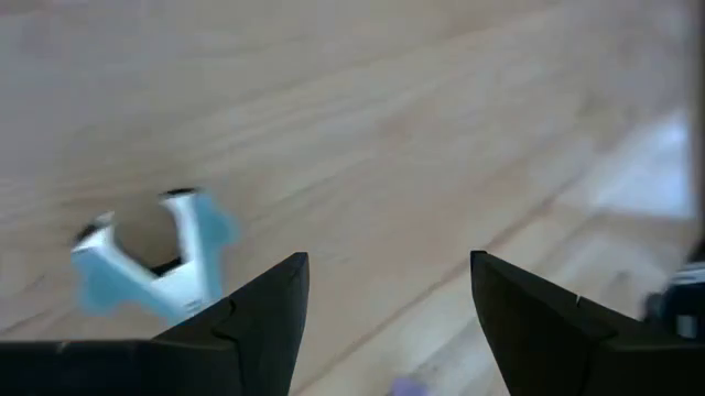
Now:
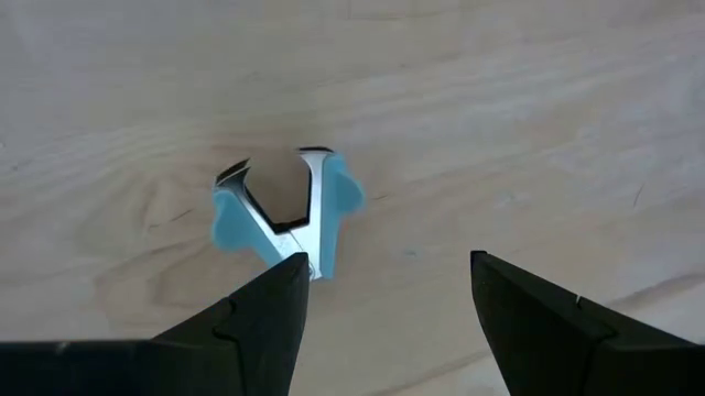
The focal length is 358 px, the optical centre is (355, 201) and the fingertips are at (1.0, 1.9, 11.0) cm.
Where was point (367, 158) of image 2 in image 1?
[235, 187]
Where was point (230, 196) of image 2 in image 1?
[97, 254]
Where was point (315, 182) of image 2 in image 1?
[188, 221]
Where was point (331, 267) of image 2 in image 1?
[221, 293]
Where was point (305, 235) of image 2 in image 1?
[190, 270]
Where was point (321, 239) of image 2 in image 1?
[206, 269]
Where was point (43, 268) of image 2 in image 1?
out of view
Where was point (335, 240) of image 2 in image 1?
[218, 268]
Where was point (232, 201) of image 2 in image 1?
[101, 259]
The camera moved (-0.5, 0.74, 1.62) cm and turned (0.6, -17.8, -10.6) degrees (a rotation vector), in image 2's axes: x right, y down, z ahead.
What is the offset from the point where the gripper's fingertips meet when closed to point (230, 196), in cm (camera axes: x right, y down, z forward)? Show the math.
Match in image 1: (97, 254)
Lens distortion: small
Without the rotation = (97, 254) rotated by (-0.6, 17.8, 10.6) degrees = (234, 218)
Disparity in y = 218 − 196 = 22 px
Pixels from centre = 218 − 201 = 17 px
Depth = (focal length × move down − pixels from centre × move ahead) ÷ disparity = (358 × 0.74 − 17 × 1.62) ÷ 22 = (264.92 − 27.54) ÷ 22 = 237.38 ÷ 22 = 10.8 cm
Right of the camera = (x − centre x) × depth ÷ focal length = (230 − 355) × 10.8 ÷ 358 = -3.8 cm
Down from the camera = (y − centre y) × depth ÷ focal length = (196 − 201) × 10.8 ÷ 358 = -0.2 cm
Offset = (right, down, depth) − fingertips = (-3.8, -0.2, 10.8) − (1.0, 1.9, 11.0) = (-4.8, -2.1, -0.2) cm
Between the fingers? no
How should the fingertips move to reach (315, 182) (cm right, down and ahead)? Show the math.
Match in image 1: (188, 221)
Lens distortion: small
Without the rotation = (188, 221) rotated by (-0.6, 17.8, 10.6) degrees = (308, 204)
Disparity in y = 204 − 182 = 22 px
Pixels from centre = 204 − 201 = 3 px
Depth = (focal length × move down − pixels from centre × move ahead) ÷ disparity = (358 × 0.74 − 3 × 1.62) ÷ 22 = (264.92 − 4.86) ÷ 22 = 260.06 ÷ 22 = 11.8 cm
Right of the camera = (x − centre x) × depth ÷ focal length = (315 − 355) × 11.8 ÷ 358 = -1.3 cm
Down from the camera = (y − centre y) × depth ÷ focal length = (182 − 201) × 11.8 ÷ 358 = -0.6 cm
Offset = (right, down, depth) − fingertips = (-1.3, -0.6, 11.8) − (1.0, 1.9, 11.0) = (-2.3, -2.5, 0.8) cm
Between the fingers? no
